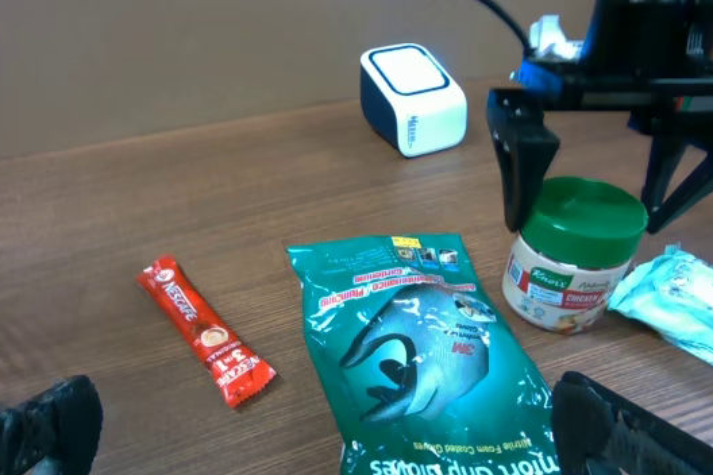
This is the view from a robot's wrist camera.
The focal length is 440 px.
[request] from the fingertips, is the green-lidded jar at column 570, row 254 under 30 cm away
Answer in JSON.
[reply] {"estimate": true}
